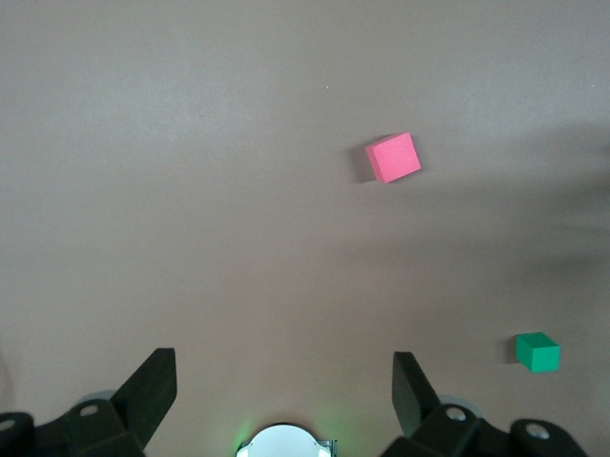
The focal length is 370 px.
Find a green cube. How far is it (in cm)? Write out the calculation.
Position in the image: (538, 351)
Endpoints: (538, 332), (538, 371)
Span in pixels = 371 - 332 = 39 px
Physical span ≈ 7.2 cm
Depth = focal length * physical span / span in pixels = 370 * 7.2 / 39 = 68.3 cm
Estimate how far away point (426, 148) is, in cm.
61.5
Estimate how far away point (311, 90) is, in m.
0.590
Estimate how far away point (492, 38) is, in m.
0.578
